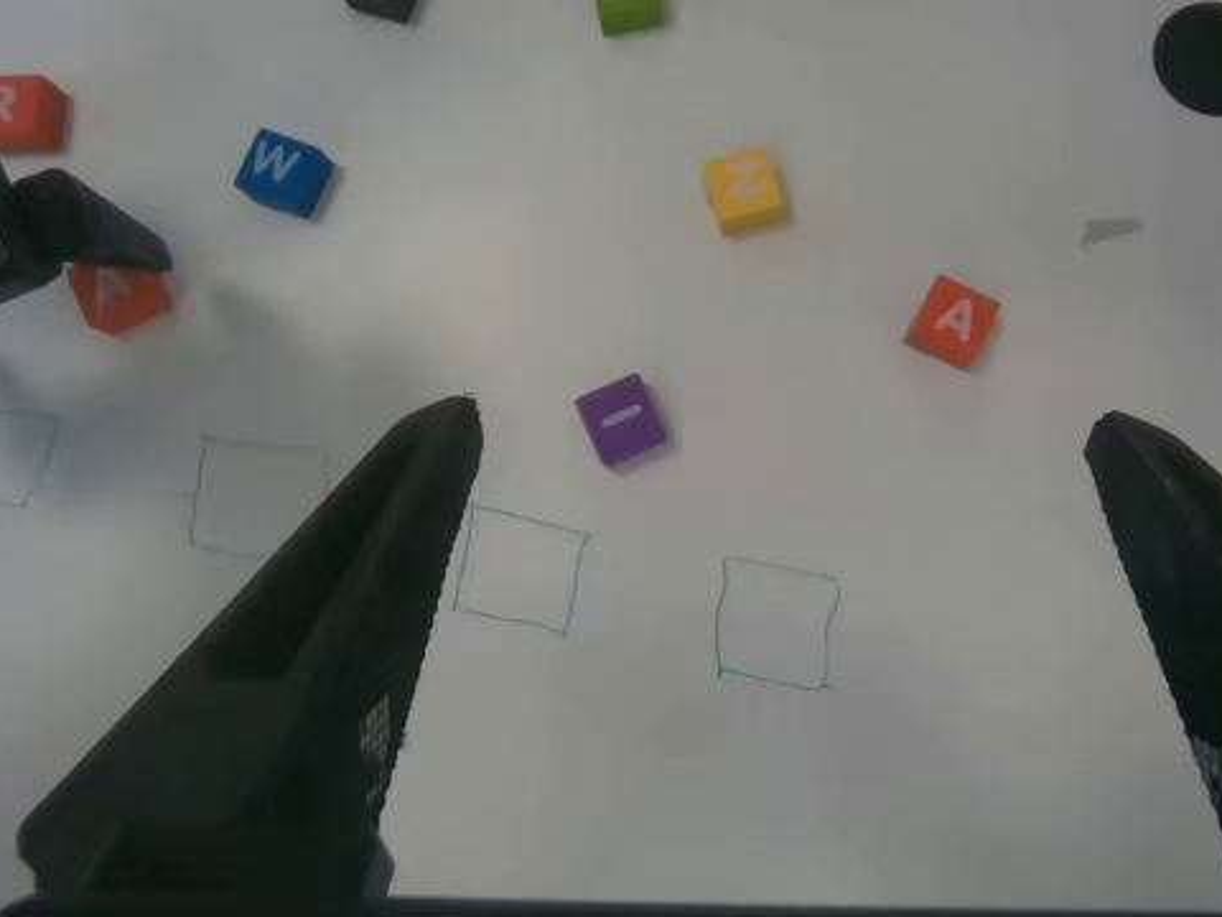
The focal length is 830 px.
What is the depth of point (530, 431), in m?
0.362
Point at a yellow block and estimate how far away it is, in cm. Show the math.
Position in the image: (742, 187)
Opposite edges: (736, 153), (756, 229)
Span in the image = √((756 - 736)² + (229 - 153)²) = 79 px
True span ≈ 3.4 cm
Depth = focal length × true span / span in the image = 830 × 3.4 / 79 = 35.7 cm
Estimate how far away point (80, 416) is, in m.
0.364
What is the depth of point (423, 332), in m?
0.368
